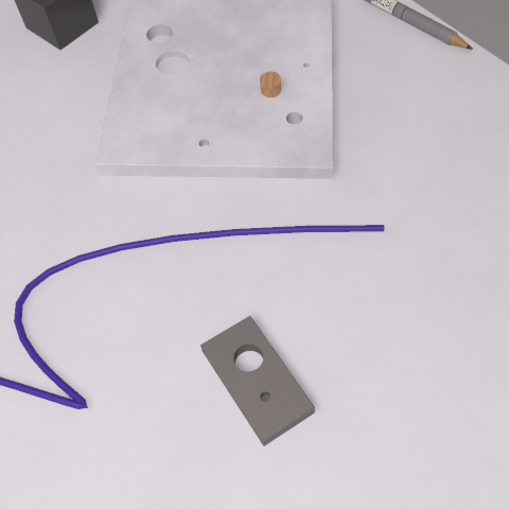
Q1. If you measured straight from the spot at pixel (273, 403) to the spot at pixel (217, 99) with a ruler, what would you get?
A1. around 21.5 centimetres

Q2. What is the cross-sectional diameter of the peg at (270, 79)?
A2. around 1.4 centimetres

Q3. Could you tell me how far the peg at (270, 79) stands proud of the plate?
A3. around 1.0 centimetres

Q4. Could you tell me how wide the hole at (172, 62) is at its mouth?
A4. around 2.3 centimetres

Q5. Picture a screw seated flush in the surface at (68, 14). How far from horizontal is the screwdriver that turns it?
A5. around 0 deg

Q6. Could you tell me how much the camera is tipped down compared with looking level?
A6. around 59 deg

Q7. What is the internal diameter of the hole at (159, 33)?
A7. around 1.9 centimetres

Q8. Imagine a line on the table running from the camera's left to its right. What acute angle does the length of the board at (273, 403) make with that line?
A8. around 58 deg

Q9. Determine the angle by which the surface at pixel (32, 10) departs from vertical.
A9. around 0 deg

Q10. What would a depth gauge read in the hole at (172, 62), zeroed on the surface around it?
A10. around 0.5 centimetres

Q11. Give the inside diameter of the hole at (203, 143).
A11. around 0.7 centimetres

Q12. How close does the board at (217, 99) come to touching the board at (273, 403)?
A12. around 10.3 centimetres

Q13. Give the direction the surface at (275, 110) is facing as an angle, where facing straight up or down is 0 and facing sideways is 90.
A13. around 0 deg

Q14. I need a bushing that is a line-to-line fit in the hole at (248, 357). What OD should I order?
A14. around 1.6 centimetres

